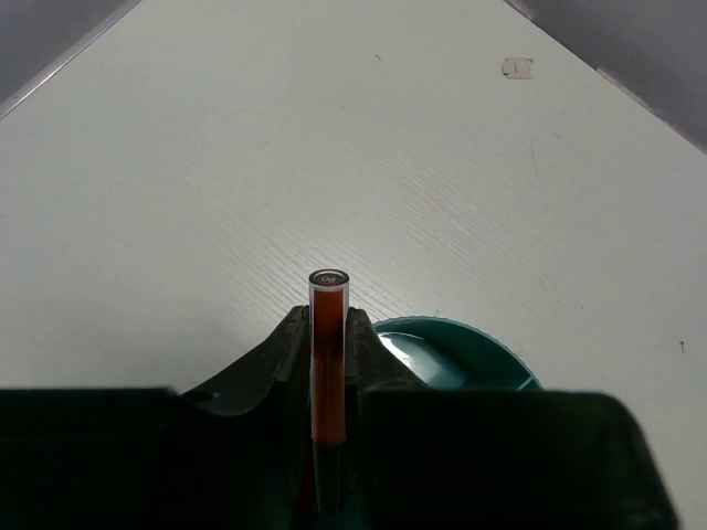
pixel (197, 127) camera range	321mm
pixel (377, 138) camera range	340mm
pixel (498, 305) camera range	324mm
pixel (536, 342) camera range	322mm
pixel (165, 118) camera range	319mm
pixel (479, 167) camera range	347mm
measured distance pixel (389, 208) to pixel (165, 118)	179mm
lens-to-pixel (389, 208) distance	328mm
